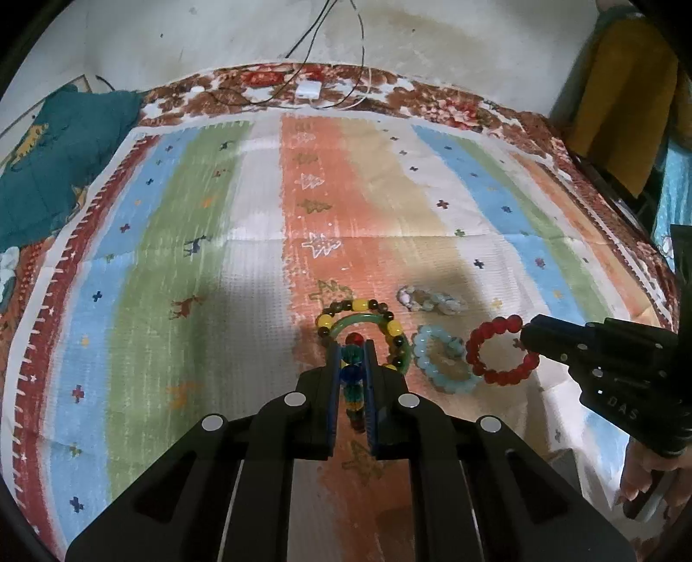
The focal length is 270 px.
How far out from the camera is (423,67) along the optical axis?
2.360 ft

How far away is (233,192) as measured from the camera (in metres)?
0.33

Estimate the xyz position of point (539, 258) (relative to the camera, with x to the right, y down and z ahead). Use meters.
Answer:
(0.306, -0.044, 0.352)

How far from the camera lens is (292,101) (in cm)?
58.0

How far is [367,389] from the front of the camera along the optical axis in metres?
0.09

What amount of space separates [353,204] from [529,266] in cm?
27.4

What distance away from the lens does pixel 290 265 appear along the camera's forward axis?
268 mm

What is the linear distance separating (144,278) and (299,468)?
243mm

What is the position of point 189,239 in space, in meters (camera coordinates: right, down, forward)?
(-0.188, -0.054, 0.266)

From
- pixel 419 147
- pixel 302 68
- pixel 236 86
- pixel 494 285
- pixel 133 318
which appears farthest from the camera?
pixel 302 68

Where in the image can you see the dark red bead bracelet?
[497,350]

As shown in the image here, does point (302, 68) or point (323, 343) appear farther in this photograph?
point (302, 68)

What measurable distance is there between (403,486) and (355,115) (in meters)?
0.70

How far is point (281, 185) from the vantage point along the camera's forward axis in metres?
0.35

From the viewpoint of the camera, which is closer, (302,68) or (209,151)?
(209,151)

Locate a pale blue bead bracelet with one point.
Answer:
[443, 359]

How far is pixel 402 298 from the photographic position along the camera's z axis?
265 mm

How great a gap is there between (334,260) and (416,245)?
0.348ft

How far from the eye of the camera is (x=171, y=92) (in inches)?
20.55
